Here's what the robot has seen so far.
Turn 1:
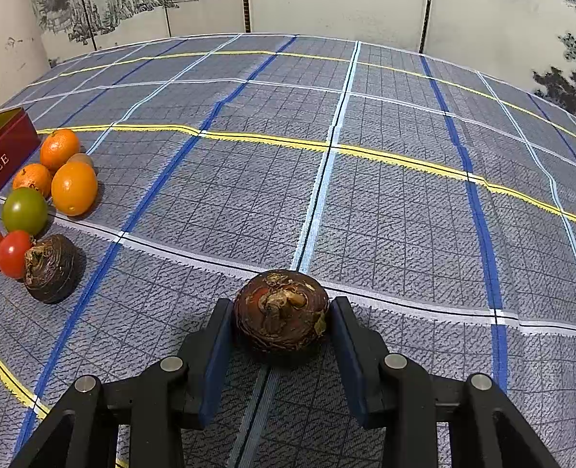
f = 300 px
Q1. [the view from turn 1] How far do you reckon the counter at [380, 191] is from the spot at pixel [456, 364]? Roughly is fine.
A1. 11 cm

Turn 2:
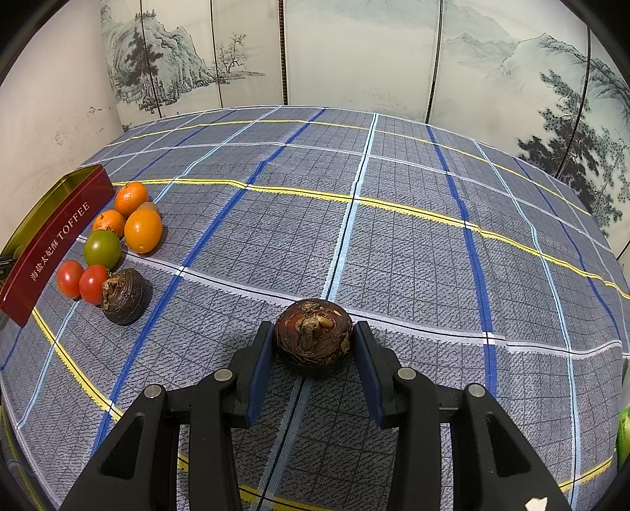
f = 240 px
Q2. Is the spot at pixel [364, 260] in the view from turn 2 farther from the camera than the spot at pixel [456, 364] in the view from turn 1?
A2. Yes

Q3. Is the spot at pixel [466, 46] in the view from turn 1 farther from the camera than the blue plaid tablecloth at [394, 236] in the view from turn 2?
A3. Yes

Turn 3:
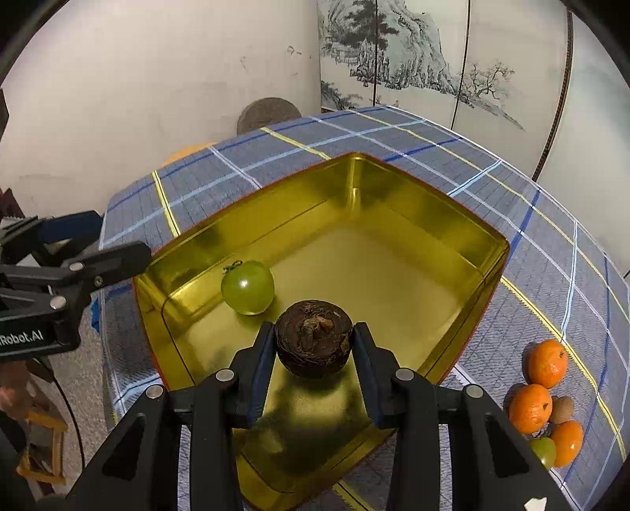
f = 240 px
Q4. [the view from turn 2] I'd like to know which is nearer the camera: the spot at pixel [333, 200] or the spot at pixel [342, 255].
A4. The spot at pixel [342, 255]

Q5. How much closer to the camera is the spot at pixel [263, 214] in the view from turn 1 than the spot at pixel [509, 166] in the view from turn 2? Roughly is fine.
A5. 13 cm

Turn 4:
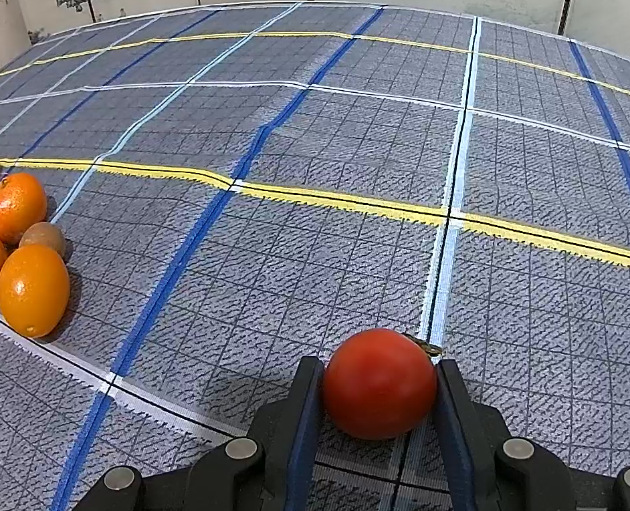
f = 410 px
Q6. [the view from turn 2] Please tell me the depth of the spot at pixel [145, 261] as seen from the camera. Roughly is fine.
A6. 16 cm

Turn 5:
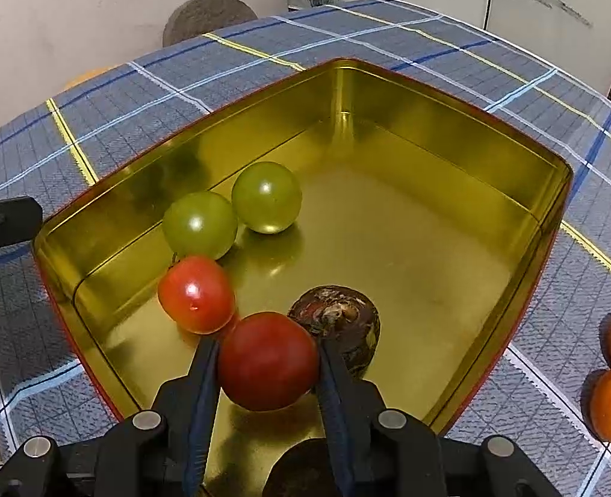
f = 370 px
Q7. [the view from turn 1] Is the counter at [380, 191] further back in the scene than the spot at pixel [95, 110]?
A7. No

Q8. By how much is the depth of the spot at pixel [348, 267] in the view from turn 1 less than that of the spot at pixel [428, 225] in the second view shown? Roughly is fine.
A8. 4 cm

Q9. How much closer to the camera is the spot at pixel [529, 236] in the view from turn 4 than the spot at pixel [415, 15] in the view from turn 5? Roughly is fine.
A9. 33 cm

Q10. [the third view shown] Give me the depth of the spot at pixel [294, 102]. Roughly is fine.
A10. 140 cm

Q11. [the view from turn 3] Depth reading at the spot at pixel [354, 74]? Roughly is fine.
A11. 107 cm

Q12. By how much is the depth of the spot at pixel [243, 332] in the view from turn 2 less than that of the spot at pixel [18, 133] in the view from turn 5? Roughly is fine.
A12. 17 cm

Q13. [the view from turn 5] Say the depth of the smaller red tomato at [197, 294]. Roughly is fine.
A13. 14 cm

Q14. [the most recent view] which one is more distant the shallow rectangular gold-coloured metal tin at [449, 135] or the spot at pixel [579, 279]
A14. The shallow rectangular gold-coloured metal tin at [449, 135]

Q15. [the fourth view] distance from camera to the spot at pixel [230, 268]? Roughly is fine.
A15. 16 cm

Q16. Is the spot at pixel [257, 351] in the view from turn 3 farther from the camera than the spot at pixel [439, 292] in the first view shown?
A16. No

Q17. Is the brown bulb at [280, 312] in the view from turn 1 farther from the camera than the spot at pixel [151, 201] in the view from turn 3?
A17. No

